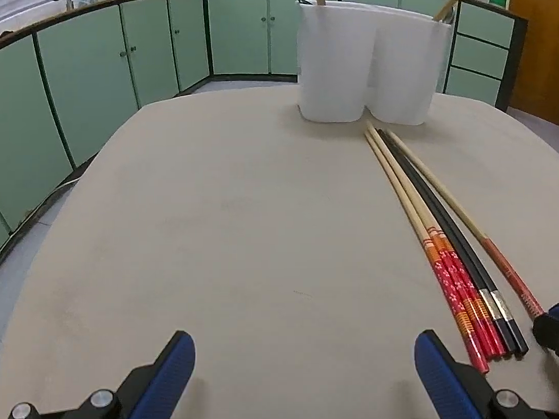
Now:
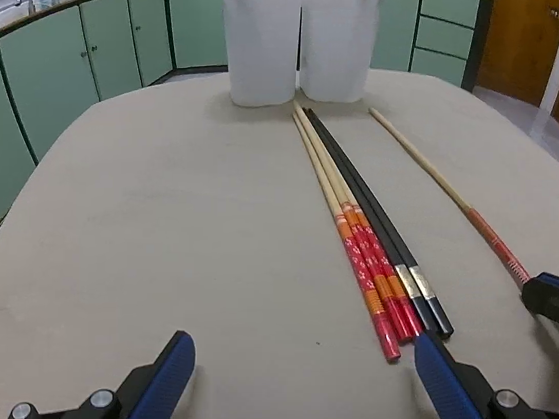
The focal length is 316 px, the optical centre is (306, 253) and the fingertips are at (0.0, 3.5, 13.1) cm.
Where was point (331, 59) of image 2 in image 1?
[400, 81]
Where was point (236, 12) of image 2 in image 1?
[317, 27]
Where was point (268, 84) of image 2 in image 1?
[339, 102]
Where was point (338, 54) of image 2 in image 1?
[407, 76]
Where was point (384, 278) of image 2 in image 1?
[472, 300]
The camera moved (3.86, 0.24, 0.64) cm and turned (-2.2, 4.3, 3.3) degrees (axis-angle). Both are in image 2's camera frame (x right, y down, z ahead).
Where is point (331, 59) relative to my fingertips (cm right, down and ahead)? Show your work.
In image 1: (400, 81)
Lens distortion: too large to triangulate
Depth ≈ 26.1 cm
Right of the camera ≈ 2.4 cm
Down from the camera ≈ -18.7 cm
From the fingertips = (right, down, depth) - fingertips = (2.4, -18.7, 26.1) - (0.0, 3.5, 13.1) = (2.4, -22.2, 13.0) cm
Between the fingers? no
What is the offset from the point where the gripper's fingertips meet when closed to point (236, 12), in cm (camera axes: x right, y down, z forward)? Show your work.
In image 1: (317, 27)
Lens distortion: too large to triangulate
Depth ≈ 20.3 cm
Right of the camera ≈ -5.9 cm
Down from the camera ≈ -20.3 cm
From the fingertips = (right, down, depth) - fingertips = (-5.9, -20.3, 20.3) - (0.0, 3.5, 13.1) = (-5.9, -23.8, 7.2) cm
Between the fingers? no
